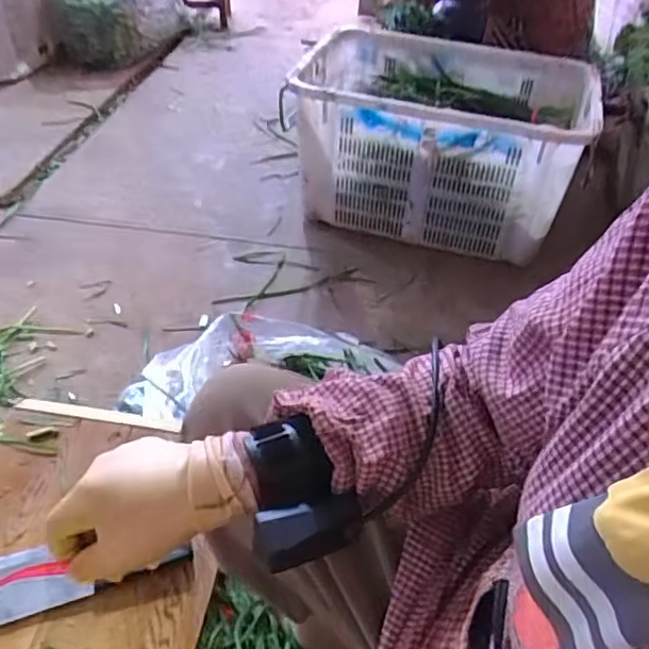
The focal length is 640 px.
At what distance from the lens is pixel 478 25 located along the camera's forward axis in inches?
68.17

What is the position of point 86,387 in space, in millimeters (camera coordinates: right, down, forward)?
(-438, 117, 1172)

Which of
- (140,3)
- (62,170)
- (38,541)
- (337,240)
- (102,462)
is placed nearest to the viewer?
(102,462)

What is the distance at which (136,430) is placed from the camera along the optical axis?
2.569 feet

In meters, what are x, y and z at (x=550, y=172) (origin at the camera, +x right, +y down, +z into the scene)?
(0.474, -0.318, 1.336)

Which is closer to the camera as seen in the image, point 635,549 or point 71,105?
point 635,549

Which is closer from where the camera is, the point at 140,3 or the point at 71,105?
the point at 71,105

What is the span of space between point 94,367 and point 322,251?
60.3 cm

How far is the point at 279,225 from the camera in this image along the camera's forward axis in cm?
162.5

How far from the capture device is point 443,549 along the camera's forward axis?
0.487 metres

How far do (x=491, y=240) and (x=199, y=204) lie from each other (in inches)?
30.35

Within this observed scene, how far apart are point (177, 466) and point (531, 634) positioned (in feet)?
0.754

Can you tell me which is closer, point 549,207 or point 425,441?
point 425,441

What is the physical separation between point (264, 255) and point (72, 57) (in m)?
1.638

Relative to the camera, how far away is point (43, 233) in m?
1.566

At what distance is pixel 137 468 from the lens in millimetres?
413

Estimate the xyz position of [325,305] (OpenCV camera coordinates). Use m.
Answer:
(0.001, -0.041, 1.404)

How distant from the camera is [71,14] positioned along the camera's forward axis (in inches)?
95.25

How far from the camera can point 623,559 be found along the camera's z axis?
0.237 metres

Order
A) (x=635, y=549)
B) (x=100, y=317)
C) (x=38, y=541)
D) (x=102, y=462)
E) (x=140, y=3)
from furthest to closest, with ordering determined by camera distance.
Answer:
(x=140, y=3) > (x=100, y=317) > (x=38, y=541) > (x=102, y=462) > (x=635, y=549)

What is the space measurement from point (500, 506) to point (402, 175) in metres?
1.090

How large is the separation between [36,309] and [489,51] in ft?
4.338

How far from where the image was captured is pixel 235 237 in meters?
1.577
